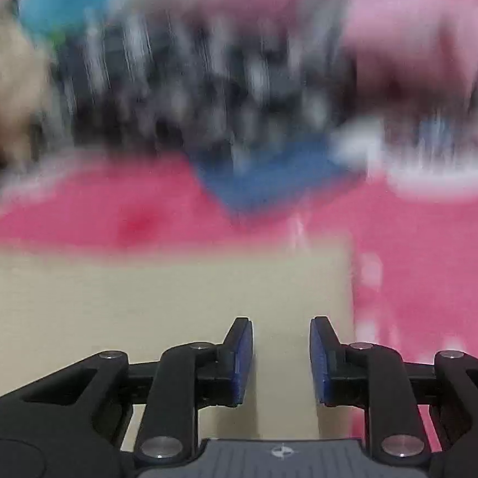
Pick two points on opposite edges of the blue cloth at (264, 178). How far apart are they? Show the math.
Physical size ≈ 13.4 cm
Edge pixels: (206, 189), (339, 164)
Size in the image = √((339 − 206)² + (189 − 164)²) = 135 px
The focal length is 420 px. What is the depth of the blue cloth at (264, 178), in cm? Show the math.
Distance = focal length × physical size / size in the image = 420 × 13.4 / 135 = 41.7 cm
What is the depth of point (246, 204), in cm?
36.4
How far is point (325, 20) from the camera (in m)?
0.473
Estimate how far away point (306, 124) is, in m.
0.464
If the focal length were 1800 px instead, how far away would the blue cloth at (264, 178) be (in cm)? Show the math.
Distance = focal length × physical size / size in the image = 1800 × 13.4 / 135 = 178.7 cm
